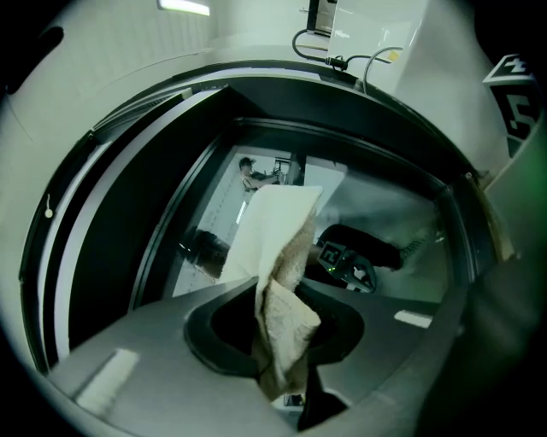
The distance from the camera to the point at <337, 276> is 32.8 centimetres.
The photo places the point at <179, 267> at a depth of 19.7 centimetres.
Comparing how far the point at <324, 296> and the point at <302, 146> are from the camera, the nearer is the point at <324, 296>.
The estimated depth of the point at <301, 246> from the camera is 9.2 centimetres.
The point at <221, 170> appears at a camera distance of 28.6 centimetres.
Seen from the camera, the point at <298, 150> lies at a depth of 32.3 centimetres.
